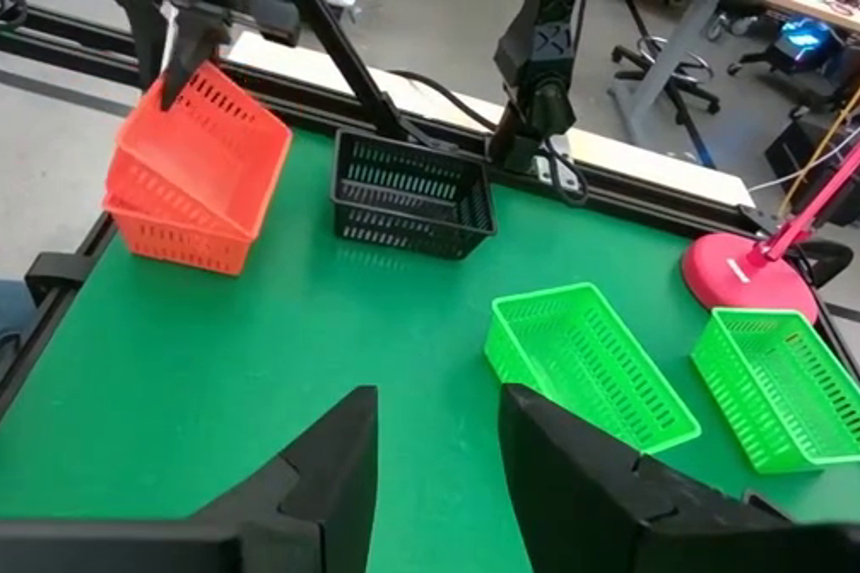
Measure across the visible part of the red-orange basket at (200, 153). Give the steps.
Physical size ≈ 16.1 cm
Endpoints: (162, 258), (225, 77)
Size in pixels = √((225 − 162)² + (258 − 77)²) = 192 px
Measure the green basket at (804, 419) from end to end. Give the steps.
Physical size ≈ 15.8 cm
Endpoints: (714, 310), (835, 463)
Size in pixels = √((835 − 714)² + (463 − 310)²) = 195 px
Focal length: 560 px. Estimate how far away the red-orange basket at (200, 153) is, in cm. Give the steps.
Distance = focal length × physical size ÷ size in pixels = 560 × 16.1 ÷ 192 = 47.0 cm
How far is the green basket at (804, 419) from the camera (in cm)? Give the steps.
Distance = focal length × physical size ÷ size in pixels = 560 × 15.8 ÷ 195 = 45.4 cm
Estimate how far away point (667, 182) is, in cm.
70.8
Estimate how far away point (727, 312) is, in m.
0.488
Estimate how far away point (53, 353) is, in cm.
37.1
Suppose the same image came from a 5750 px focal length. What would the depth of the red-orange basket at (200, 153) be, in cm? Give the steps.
Distance = focal length × physical size ÷ size in pixels = 5750 × 16.1 ÷ 192 = 482.2 cm
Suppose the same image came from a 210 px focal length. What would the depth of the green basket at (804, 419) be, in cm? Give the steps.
Distance = focal length × physical size ÷ size in pixels = 210 × 15.8 ÷ 195 = 17.0 cm
